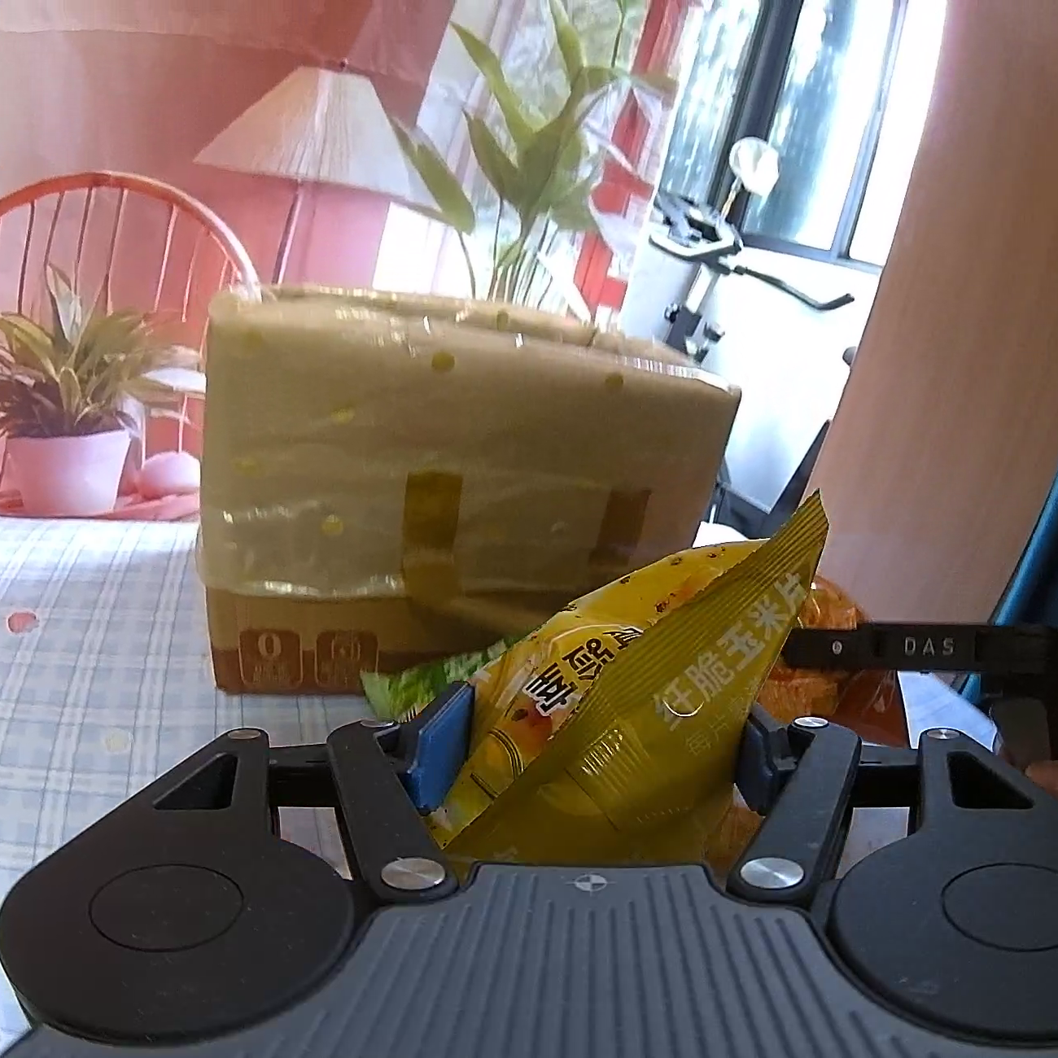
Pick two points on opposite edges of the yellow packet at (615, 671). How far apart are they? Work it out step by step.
Actual size ≈ 4.7 cm
Edges: (534, 640), (744, 722)
Size in the image = √((744 - 534)² + (722 - 640)²) = 225 px
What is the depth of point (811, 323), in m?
1.44
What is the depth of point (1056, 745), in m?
0.18
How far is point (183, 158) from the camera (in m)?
0.37
